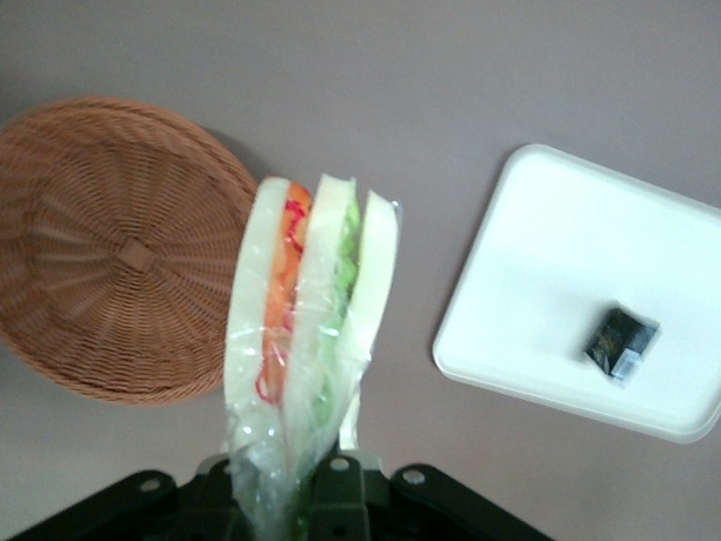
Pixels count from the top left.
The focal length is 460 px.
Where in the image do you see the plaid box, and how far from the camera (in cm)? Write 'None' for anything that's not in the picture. None
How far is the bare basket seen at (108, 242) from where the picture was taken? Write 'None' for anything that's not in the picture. ~45.6 cm
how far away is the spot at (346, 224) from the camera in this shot ~15.1 cm
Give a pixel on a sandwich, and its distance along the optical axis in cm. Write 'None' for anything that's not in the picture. (308, 332), 12.5 cm
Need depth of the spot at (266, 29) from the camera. ~42.1 cm
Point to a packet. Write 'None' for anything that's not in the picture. (621, 341)
